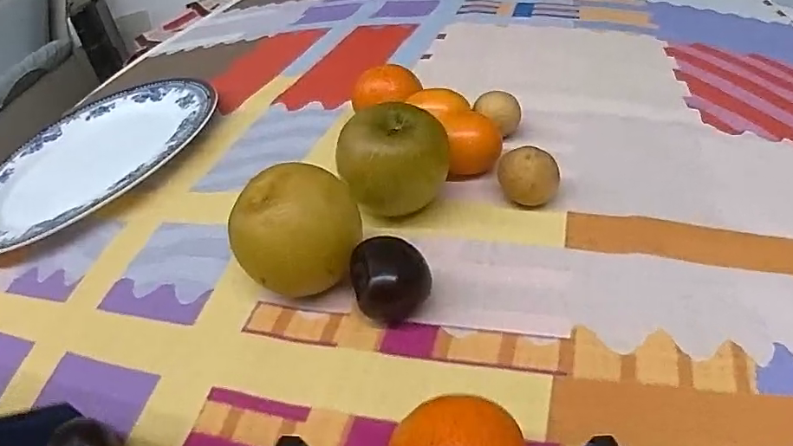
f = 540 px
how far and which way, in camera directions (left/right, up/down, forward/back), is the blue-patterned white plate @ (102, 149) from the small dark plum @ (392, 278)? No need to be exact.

0.24 m left / 0.10 m up / 0.15 m forward.

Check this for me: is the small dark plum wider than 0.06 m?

No.

